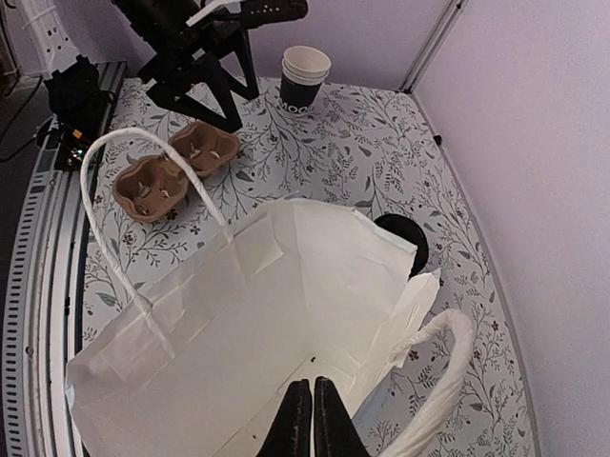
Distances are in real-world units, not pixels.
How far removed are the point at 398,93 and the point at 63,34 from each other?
75.0cm

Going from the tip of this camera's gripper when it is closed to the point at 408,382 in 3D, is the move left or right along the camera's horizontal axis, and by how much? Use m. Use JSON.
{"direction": "right", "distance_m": 0.150}

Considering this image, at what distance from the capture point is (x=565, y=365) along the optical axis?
1.338 feet

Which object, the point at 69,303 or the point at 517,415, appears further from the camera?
the point at 517,415

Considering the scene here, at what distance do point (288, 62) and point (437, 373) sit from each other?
22.72 inches

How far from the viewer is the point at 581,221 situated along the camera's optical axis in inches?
15.64

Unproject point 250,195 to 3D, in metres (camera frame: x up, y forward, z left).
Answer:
(0.049, 0.514, 0.090)

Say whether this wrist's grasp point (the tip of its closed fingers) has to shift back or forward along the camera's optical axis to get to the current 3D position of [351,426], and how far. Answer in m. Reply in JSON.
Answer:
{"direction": "back", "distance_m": 0.027}

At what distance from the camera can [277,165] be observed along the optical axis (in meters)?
0.558

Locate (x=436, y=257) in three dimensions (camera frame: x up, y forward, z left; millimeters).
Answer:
(-56, 548, -232)

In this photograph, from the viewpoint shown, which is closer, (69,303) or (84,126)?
(69,303)

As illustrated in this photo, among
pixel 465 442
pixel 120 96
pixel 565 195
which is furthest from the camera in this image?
pixel 120 96

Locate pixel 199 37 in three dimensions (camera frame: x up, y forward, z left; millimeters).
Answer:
(154, 225, 87)

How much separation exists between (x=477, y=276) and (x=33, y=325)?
2.423ft

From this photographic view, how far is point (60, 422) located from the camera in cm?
28.1

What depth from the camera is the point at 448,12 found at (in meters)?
0.612

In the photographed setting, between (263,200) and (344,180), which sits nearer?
(263,200)

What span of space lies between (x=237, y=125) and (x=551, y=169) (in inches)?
20.38

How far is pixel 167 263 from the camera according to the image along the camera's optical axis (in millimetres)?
428

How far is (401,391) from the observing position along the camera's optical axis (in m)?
0.419

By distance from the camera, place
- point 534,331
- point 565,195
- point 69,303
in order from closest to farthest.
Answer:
1. point 69,303
2. point 565,195
3. point 534,331

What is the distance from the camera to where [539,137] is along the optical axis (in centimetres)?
46.5

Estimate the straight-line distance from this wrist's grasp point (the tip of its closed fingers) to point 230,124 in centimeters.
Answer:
24.4

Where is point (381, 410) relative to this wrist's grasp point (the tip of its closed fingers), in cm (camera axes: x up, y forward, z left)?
(-20.7, 30.4, -10.4)

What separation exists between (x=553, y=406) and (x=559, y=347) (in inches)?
4.74

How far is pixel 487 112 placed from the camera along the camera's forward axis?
1.906 feet

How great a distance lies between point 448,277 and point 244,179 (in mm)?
392
